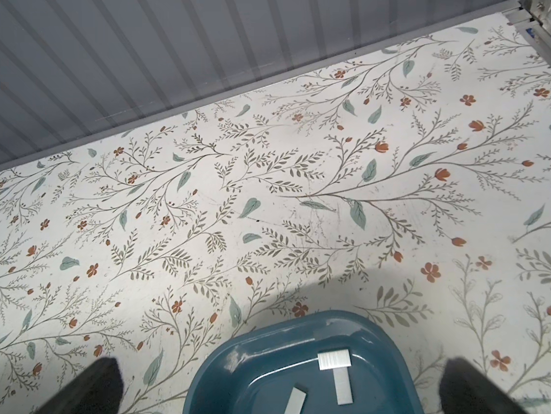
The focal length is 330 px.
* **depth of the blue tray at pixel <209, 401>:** 27.0 centimetres
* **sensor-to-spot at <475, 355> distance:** 26.8 centimetres
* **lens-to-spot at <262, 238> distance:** 38.1 centimetres
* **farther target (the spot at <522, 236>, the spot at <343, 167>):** the spot at <343, 167>
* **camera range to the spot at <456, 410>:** 9.1 centimetres
